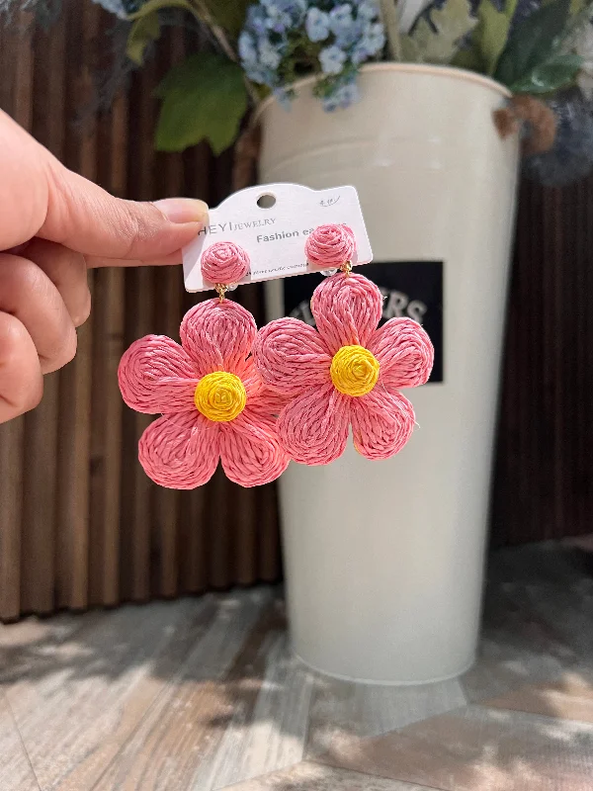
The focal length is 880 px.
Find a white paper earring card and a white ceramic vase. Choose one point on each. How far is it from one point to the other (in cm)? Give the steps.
White paper earring card: pixel (276, 229), depth ≈ 30.8 cm
White ceramic vase: pixel (438, 484), depth ≈ 50.4 cm
Gap across the image ≈ 14.1 cm
Depth gap = 50.4 − 30.8 = 19.6 cm
Distance = √(gap across the image² + depth gap²) = √(14.1² + 19.6²) = 24.1 cm
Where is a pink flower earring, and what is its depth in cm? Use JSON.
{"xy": [205, 391], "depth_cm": 29.0}
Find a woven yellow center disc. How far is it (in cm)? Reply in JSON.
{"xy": [354, 371], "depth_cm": 28.1}
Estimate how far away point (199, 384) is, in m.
0.295
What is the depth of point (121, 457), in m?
0.626
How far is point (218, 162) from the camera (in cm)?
64.8
